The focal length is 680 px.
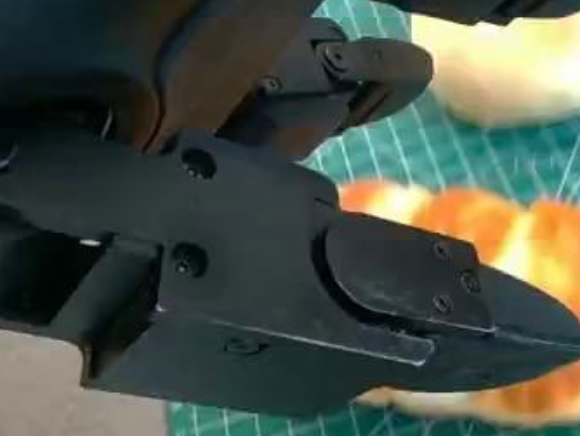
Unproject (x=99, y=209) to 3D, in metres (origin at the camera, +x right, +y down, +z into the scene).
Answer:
(-0.019, -0.001, 0.069)

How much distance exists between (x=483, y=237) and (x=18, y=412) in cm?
17.5

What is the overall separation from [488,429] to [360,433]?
3.7 cm

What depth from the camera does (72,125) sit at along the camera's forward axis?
71mm

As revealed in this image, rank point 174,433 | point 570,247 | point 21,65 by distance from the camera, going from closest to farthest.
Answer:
point 21,65
point 570,247
point 174,433

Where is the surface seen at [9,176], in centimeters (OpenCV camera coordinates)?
(-2.6, -0.4, 6.5)

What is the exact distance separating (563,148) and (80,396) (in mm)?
183

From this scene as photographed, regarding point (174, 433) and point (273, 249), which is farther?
point (174, 433)

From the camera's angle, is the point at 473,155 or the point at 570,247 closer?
the point at 570,247

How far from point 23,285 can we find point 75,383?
0.183 metres

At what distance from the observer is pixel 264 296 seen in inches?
3.00

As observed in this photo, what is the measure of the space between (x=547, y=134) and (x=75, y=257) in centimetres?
19.1

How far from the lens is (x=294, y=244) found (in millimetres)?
82

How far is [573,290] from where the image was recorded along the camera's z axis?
0.499 ft

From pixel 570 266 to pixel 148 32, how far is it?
0.123 metres

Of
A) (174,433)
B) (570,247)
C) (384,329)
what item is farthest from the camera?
(174,433)

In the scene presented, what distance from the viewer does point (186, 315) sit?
0.232ft

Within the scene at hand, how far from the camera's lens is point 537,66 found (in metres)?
0.207

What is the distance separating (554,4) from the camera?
12.5cm

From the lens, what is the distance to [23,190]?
66 mm

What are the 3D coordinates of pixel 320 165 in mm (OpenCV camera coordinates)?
(12, -19, 253)

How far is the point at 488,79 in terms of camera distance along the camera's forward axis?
8.46 inches

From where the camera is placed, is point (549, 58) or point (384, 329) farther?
point (549, 58)
